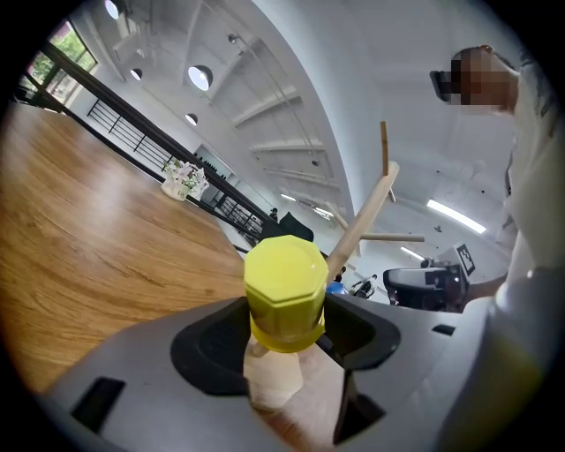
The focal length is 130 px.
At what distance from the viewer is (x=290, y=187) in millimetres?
6863

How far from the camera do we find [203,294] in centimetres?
19.0

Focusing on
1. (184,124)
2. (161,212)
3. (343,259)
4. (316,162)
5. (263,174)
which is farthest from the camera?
(263,174)

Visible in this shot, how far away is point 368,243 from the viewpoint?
4.887 m

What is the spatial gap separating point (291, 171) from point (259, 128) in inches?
88.01

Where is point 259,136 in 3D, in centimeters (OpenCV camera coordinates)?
(-104.0, -389.0, 498.0)

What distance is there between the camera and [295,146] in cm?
396.7

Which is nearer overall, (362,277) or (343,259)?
(343,259)

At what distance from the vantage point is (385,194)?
14.7 cm

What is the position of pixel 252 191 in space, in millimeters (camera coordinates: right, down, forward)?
(-1764, -2031, 7205)

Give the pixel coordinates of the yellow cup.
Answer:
(284, 296)

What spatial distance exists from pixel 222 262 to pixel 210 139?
276.90 inches

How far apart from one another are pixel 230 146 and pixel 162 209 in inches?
277.16

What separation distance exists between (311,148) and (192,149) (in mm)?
5371

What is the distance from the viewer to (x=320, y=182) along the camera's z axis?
464.3 centimetres

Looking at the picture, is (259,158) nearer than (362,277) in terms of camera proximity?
No

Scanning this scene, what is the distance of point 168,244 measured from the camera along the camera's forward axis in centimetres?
22.4

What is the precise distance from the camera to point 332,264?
0.468 feet
